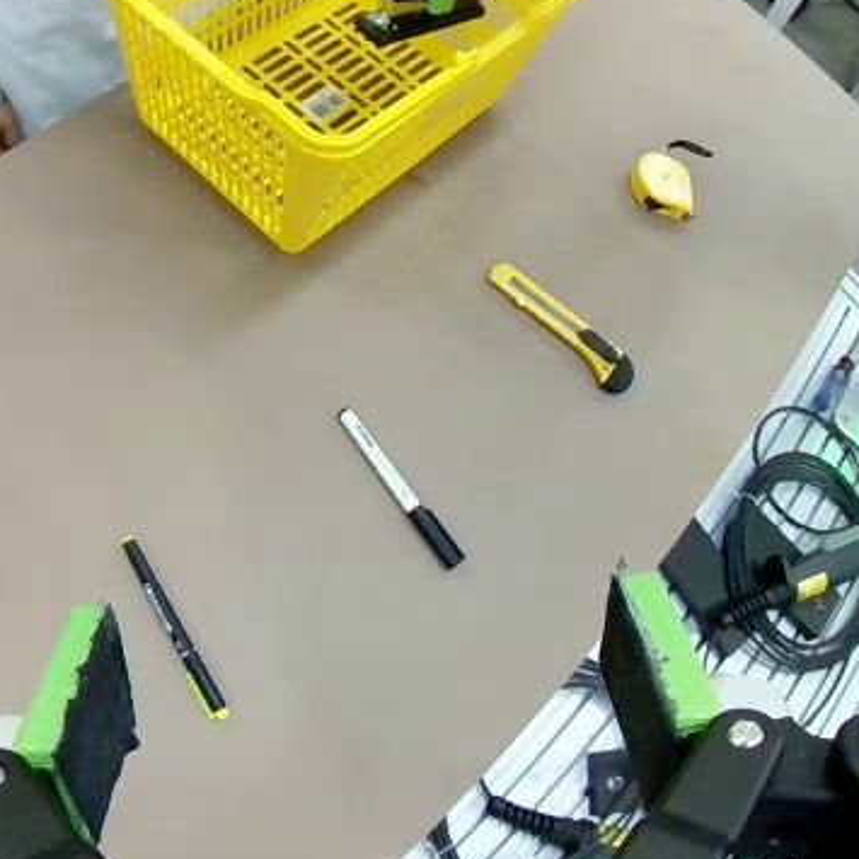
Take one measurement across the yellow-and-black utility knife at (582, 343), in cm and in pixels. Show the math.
Real size ≈ 14.6 cm
Edges: (500, 264), (628, 386)
Size in the image = √((628 - 500)² + (386 - 264)²) = 177 px
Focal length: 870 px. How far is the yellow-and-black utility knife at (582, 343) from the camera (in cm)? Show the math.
Depth = focal length · real size / size in the image = 870 · 14.6 / 177 = 71.8 cm
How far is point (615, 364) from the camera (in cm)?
68.2
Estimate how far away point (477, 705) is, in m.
0.568
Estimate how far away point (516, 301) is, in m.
0.700
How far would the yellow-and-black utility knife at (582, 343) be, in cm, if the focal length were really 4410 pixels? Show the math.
Depth = focal length · real size / size in the image = 4410 · 14.6 / 177 = 363.8 cm
